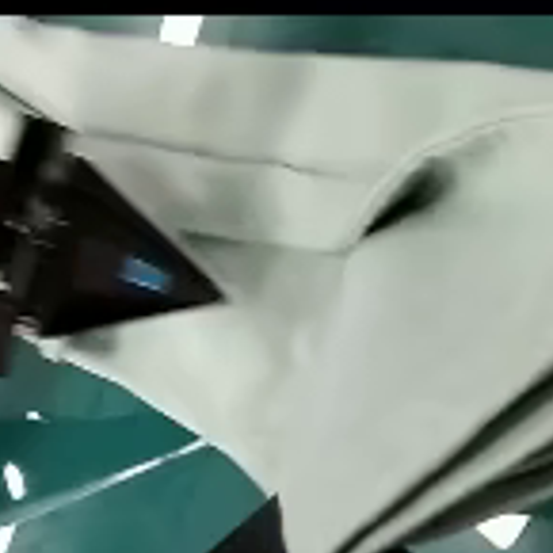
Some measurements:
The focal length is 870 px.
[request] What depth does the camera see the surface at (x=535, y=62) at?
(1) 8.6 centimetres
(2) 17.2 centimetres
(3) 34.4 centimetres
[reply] 3
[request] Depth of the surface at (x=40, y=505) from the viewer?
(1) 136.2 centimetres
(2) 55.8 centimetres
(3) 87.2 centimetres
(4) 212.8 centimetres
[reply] 2
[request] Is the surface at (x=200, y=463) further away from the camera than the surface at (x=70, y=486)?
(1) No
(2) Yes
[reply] 1
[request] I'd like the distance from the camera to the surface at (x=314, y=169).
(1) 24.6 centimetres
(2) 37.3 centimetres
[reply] 2
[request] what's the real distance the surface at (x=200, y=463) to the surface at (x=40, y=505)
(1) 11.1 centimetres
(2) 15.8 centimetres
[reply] 2
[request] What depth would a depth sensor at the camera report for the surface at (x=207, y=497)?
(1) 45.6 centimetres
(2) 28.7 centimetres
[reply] 1
